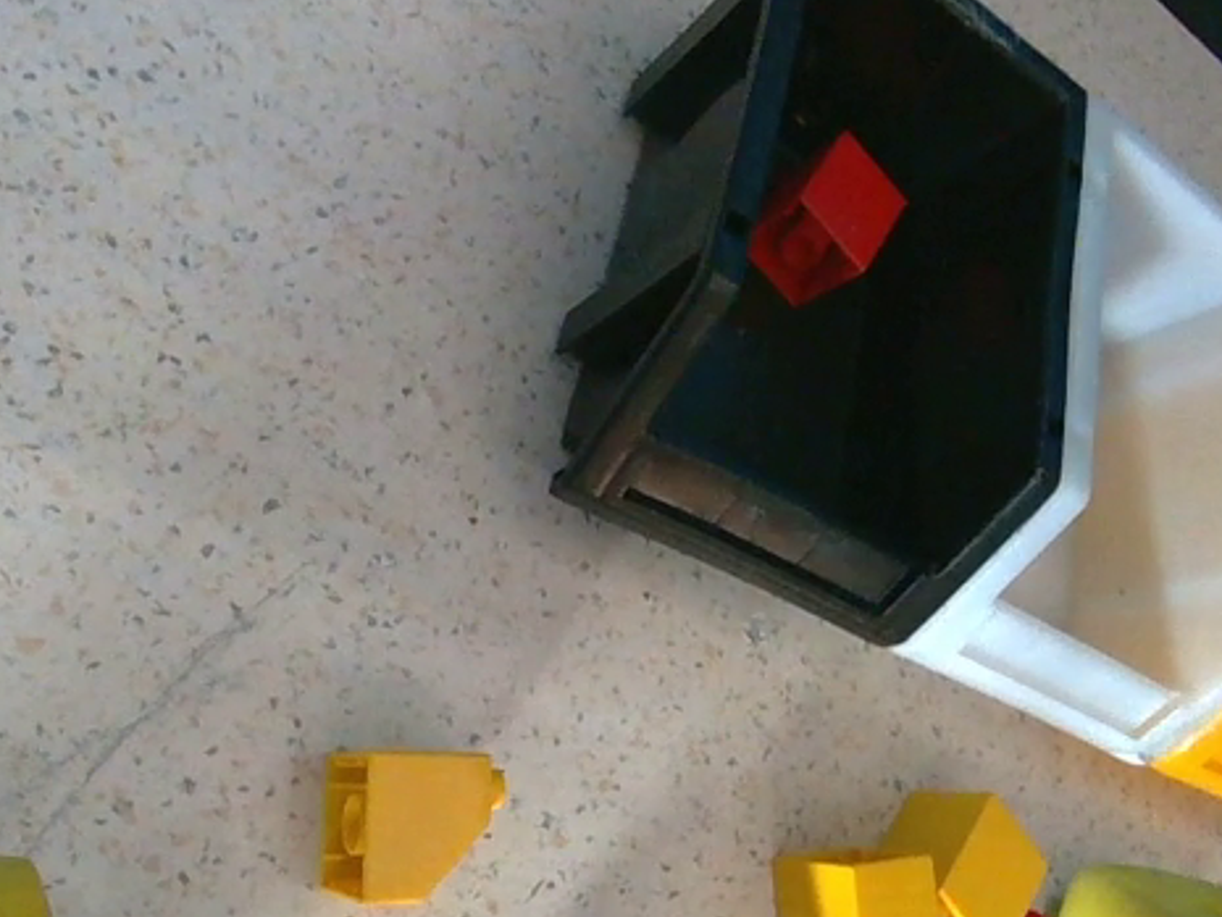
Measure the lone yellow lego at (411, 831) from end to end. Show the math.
Actual size ≈ 3.1 cm
Opposite edges: (410, 906), (414, 753)
Size in the image = √((414 − 410)² + (906 − 753)²) = 153 px
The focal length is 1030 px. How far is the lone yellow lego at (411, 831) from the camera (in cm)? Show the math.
Depth = focal length × actual size ÷ size in the image = 1030 × 3.1 ÷ 153 = 20.9 cm
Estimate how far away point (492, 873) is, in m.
0.26
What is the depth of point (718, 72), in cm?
29.3
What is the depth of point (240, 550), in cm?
24.3
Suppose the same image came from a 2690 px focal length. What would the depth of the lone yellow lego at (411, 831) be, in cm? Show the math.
Depth = focal length × actual size ÷ size in the image = 2690 × 3.1 ÷ 153 = 54.5 cm
